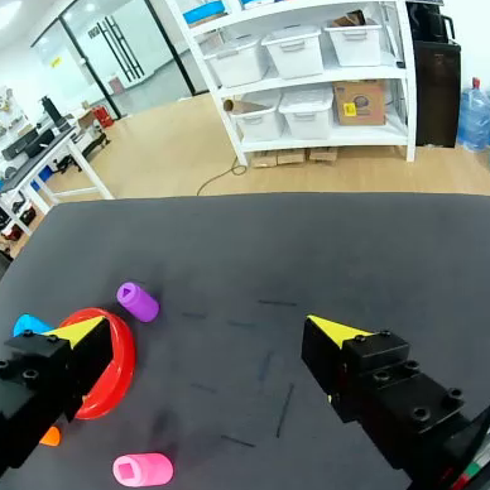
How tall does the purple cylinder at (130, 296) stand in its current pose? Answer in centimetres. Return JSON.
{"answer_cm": 5.3}
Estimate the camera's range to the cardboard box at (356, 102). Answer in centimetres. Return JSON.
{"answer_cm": 119.5}
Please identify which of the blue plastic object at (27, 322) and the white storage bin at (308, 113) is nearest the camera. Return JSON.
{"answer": "blue plastic object"}
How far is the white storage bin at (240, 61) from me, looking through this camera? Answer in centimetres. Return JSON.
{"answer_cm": 116.3}
